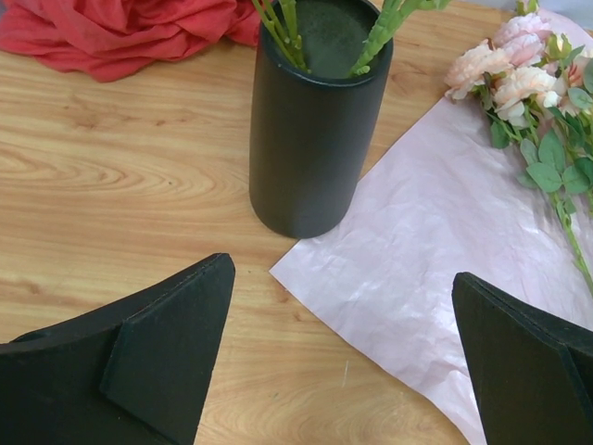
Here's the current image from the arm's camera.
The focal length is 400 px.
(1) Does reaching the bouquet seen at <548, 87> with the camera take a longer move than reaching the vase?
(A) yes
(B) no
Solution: (A)
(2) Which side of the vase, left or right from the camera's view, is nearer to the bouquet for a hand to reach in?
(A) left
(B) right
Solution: (B)
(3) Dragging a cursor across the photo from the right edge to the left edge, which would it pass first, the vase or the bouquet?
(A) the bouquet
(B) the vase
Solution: (A)
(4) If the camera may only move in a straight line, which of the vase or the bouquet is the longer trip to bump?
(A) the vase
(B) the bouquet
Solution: (B)
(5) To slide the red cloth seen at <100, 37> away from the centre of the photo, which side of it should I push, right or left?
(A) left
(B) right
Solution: (B)
